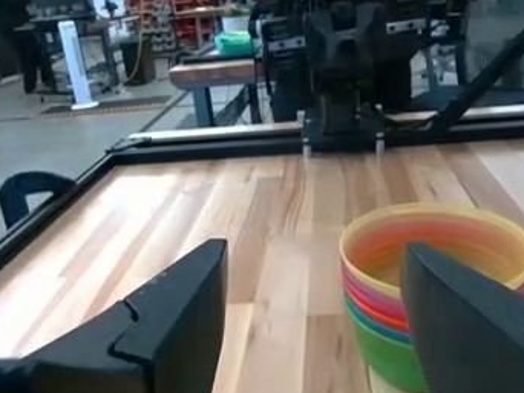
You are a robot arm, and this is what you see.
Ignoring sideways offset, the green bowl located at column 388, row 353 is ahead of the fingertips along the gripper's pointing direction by 0.16 metres.
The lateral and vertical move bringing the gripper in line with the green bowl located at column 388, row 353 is 0.06 metres right and 0.15 metres down.
